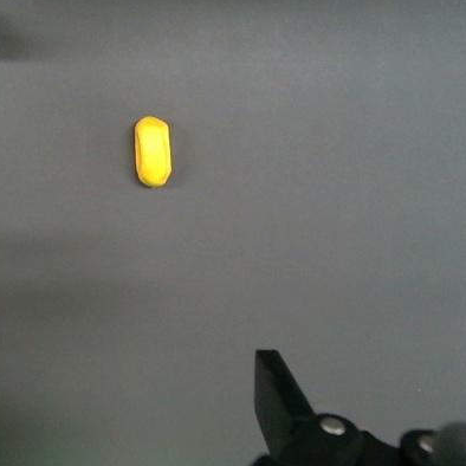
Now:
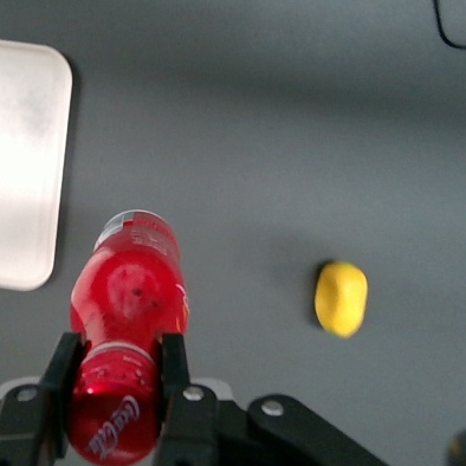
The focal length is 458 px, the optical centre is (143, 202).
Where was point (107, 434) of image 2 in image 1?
moved
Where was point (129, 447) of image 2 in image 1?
moved
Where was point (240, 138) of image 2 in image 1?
[39, 14]
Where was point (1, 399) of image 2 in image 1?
on the gripper
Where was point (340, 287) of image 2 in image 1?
[141, 136]
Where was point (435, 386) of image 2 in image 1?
[266, 232]
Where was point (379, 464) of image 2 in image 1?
on the gripper
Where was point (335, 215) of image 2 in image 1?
[140, 77]
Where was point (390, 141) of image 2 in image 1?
out of view
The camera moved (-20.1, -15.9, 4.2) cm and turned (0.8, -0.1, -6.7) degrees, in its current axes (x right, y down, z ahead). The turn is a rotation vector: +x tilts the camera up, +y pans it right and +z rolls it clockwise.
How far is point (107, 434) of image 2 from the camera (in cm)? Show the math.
Match in image 1: it moved, so can't triangulate
Estimated depth: about 12.0 cm
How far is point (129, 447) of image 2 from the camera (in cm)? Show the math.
Match in image 1: it moved, so can't triangulate
Estimated depth: about 12.1 cm
